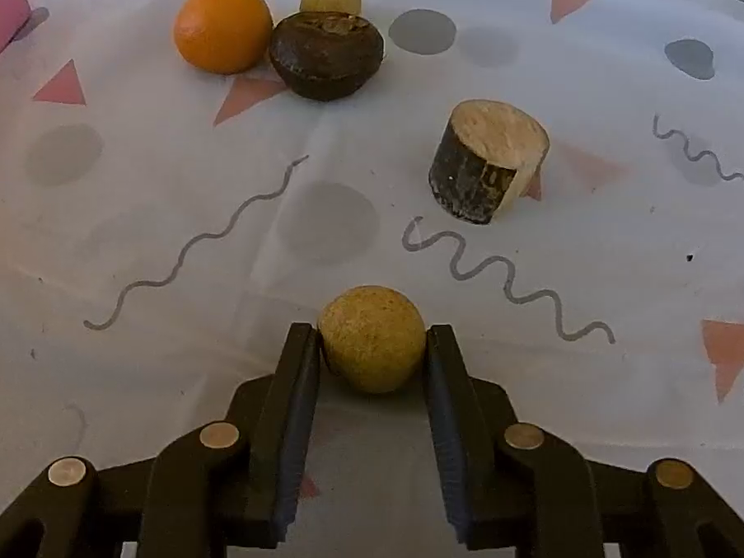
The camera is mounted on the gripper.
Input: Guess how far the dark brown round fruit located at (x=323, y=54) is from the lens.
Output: Around 17.7cm
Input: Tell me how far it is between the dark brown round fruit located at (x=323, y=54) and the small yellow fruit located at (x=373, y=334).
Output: Around 10.8cm
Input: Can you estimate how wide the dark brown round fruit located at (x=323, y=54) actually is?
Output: Around 4.2cm
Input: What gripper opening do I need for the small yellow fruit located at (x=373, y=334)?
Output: Around 2.4cm
